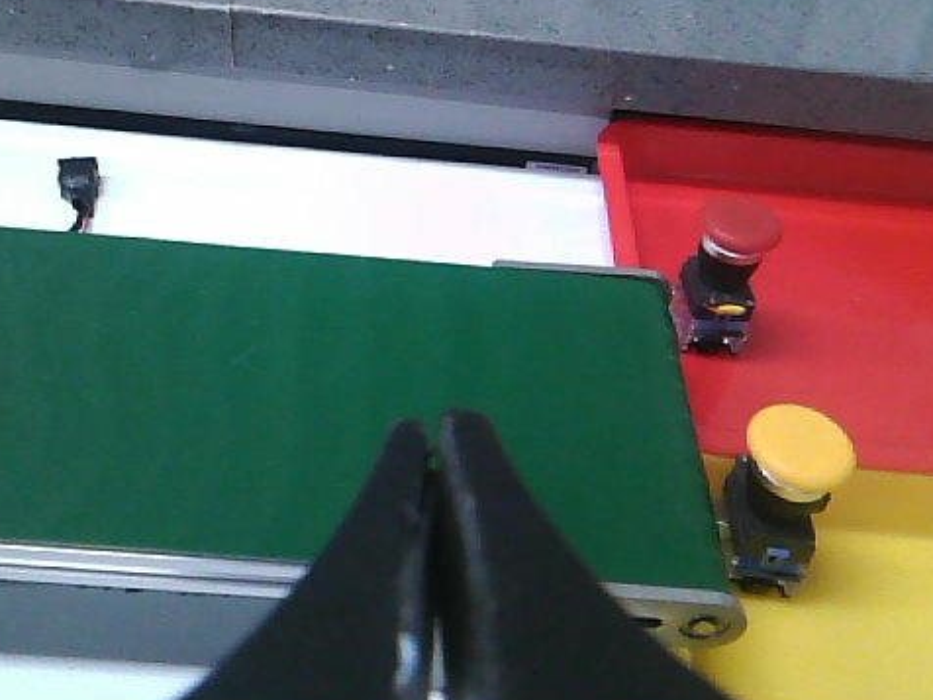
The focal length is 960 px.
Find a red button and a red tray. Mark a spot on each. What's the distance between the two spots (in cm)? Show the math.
Red button: pixel (737, 222), depth ≈ 44.8 cm
Red tray: pixel (912, 289), depth ≈ 53.6 cm
Offset across the image ≈ 12.8 cm
Depth offset = 53.6 - 44.8 = 8.8 cm
Distance = √(offset across the image² + depth offset²) = √(12.8² + 8.8²) = 15.5 cm
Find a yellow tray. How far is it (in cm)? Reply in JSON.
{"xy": [930, 612], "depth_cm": 38.5}
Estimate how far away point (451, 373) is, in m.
0.38
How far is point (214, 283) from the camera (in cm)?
40.0
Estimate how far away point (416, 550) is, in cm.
8.3
